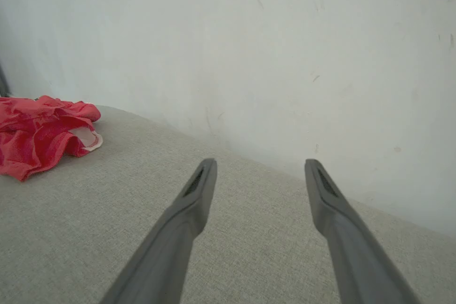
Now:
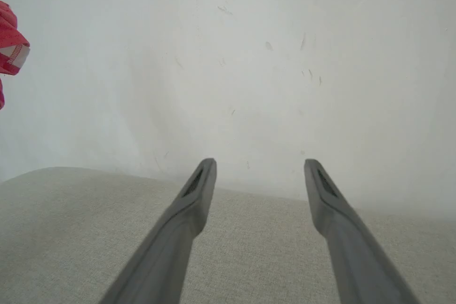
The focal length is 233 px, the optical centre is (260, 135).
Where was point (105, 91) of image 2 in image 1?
[163, 28]
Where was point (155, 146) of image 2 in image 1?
[209, 102]
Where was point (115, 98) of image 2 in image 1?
[174, 38]
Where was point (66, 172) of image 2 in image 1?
[111, 113]
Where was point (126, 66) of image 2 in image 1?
out of view
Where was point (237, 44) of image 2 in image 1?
out of view
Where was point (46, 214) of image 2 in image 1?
[80, 161]
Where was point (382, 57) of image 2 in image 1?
out of view
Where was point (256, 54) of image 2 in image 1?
[374, 0]
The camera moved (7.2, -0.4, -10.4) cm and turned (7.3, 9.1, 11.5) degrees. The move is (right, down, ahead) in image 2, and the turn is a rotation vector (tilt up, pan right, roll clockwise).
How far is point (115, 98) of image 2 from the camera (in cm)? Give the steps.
Same point in image 1: (174, 38)
Lens distortion: small
Without the rotation = (174, 38) rotated by (-7.3, -9.1, -11.5) degrees = (118, 88)
Shift in y = 88 - 98 = -10 px
Pixels from centre = 88 - 135 = -47 px
Depth = (focal length × move down - pixels from centre × move ahead) / shift = (233 × (-0.4) - (-47) × (-10.4)) / (-10) = (-93.2 - 488.8) / (-10) = -582 / (-10) = 58.2 cm
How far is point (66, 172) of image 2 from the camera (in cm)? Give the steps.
Same point in image 1: (111, 113)
Lens distortion: too large to triangulate
Depth by eye ≈ 53.1 cm
